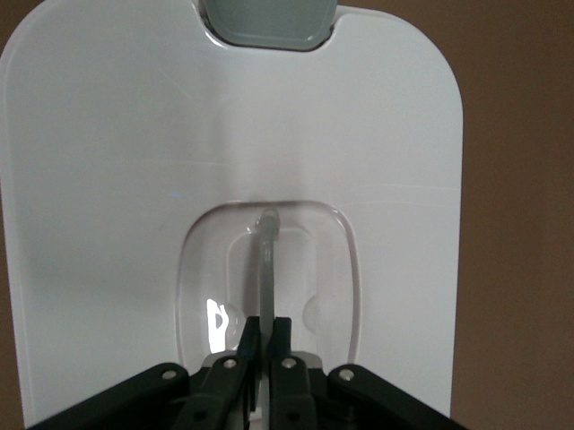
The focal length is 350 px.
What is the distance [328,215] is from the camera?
20.6cm

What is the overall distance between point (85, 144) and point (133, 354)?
10.9cm

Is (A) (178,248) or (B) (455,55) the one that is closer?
(A) (178,248)

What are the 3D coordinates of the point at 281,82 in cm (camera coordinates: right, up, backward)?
(-0.5, 7.2, -18.4)

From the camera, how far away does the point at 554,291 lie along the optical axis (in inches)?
16.82

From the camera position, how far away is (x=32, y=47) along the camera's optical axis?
6.15 inches

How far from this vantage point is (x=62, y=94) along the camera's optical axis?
16.3 cm

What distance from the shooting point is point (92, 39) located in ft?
0.533

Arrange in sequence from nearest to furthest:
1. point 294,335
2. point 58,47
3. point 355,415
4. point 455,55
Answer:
point 355,415 → point 58,47 → point 294,335 → point 455,55

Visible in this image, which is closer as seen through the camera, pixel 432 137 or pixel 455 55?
pixel 432 137

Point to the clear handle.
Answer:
(268,261)

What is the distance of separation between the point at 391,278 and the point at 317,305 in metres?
0.048

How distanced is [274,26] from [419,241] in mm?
146

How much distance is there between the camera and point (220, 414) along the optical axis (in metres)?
0.087

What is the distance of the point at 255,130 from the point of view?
188 millimetres

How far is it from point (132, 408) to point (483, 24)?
0.455m

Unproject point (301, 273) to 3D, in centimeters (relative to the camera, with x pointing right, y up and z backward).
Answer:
(0.7, -3.2, -20.5)

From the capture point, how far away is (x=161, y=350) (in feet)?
0.604
